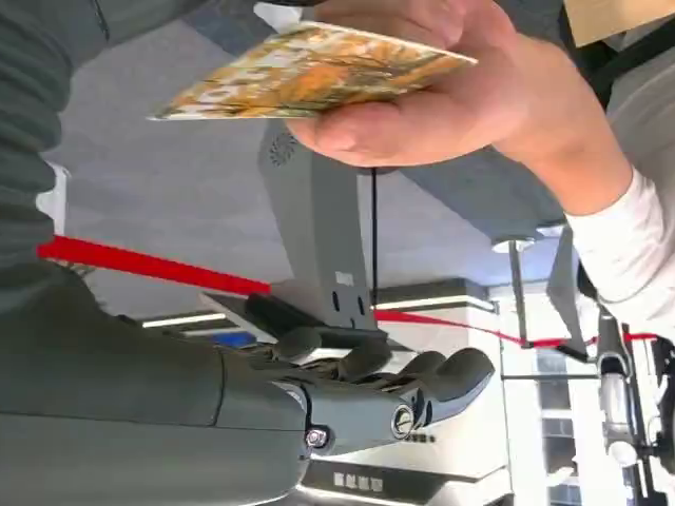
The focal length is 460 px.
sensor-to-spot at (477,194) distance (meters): 2.70
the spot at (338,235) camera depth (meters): 1.13
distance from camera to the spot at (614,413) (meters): 1.45
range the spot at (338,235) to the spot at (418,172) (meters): 1.45
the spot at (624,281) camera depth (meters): 0.55
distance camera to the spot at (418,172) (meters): 2.45
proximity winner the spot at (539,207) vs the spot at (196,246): spot at (539,207)
